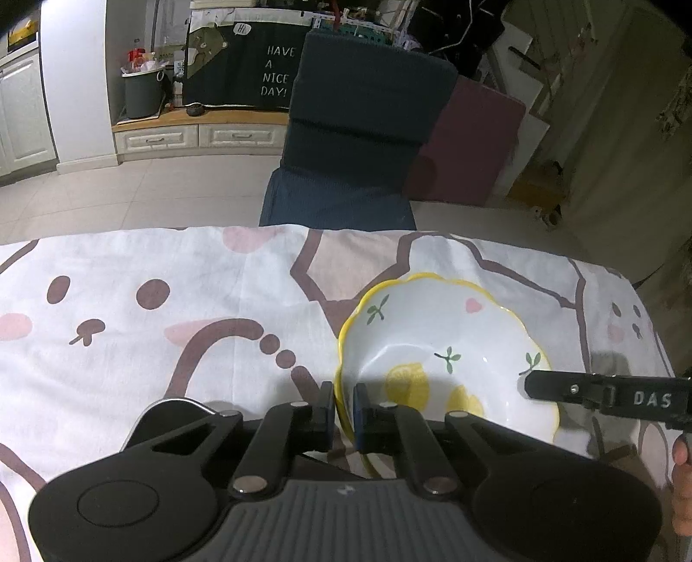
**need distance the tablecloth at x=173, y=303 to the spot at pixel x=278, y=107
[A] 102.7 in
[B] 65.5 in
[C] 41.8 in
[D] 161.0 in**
B

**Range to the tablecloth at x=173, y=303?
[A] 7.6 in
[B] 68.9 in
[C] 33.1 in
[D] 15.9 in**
A

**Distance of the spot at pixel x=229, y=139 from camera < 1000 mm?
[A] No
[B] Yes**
A

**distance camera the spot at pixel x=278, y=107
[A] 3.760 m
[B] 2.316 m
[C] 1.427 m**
C

